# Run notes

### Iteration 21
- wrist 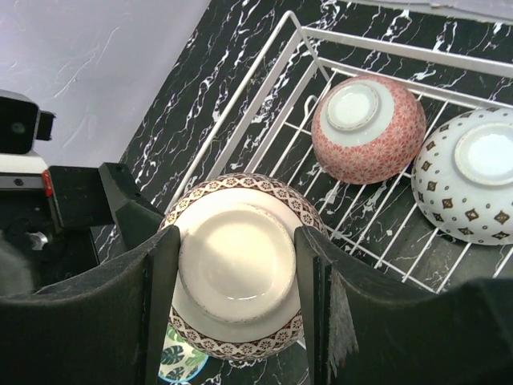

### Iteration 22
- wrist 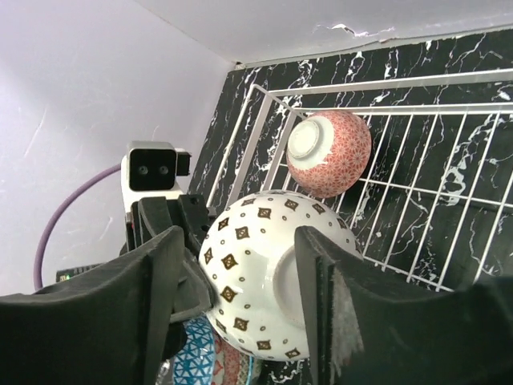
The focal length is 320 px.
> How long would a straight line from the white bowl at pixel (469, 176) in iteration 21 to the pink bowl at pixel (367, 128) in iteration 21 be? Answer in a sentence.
The pink bowl at pixel (367, 128) in iteration 21 lies at a distance from the white bowl at pixel (469, 176) in iteration 21 of about 9.1 cm.
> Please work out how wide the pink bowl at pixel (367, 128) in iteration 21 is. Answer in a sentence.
From the image, the width of the pink bowl at pixel (367, 128) in iteration 21 is estimated at 10.6 cm.
